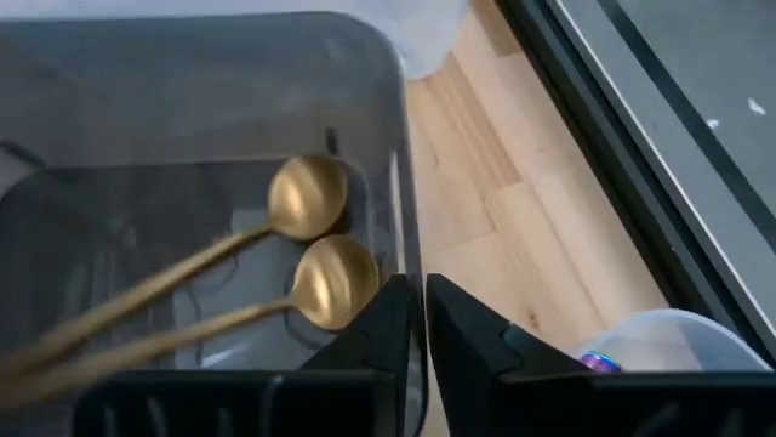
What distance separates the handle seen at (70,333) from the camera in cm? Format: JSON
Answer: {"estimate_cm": 16.5}
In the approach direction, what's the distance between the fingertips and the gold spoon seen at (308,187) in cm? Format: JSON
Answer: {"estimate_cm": 6.4}
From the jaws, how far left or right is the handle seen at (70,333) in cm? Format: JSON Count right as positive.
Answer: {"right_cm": -14.3}
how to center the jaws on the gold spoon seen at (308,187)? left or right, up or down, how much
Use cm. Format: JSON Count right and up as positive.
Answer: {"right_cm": -4.3, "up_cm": 1.0}
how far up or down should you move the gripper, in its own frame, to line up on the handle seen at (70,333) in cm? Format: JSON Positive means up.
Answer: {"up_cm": -4.7}
